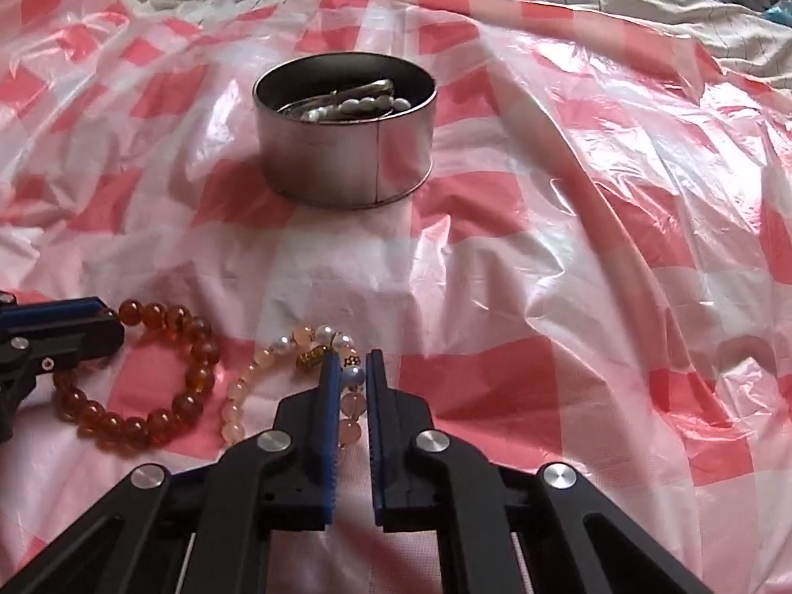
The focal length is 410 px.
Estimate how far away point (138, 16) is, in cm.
42.8
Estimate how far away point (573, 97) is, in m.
0.253
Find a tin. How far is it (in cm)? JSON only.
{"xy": [345, 152], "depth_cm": 17.7}
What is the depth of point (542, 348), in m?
0.125
